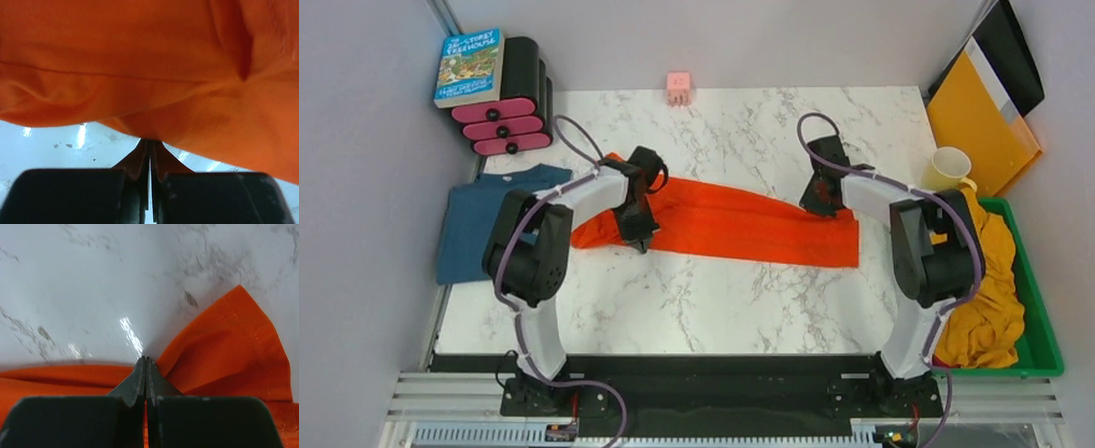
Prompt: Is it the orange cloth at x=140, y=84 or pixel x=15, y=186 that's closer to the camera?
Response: pixel x=15, y=186

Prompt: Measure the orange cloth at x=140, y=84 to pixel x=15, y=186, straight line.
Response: 8.3 centimetres

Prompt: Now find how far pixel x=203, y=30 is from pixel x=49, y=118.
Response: 10.5 centimetres

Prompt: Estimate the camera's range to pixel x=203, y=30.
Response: 9.6 centimetres

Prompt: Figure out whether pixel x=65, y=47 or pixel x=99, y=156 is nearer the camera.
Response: pixel x=65, y=47

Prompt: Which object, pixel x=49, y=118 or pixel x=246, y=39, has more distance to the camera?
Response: pixel x=49, y=118

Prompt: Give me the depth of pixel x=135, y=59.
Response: 10.3 centimetres

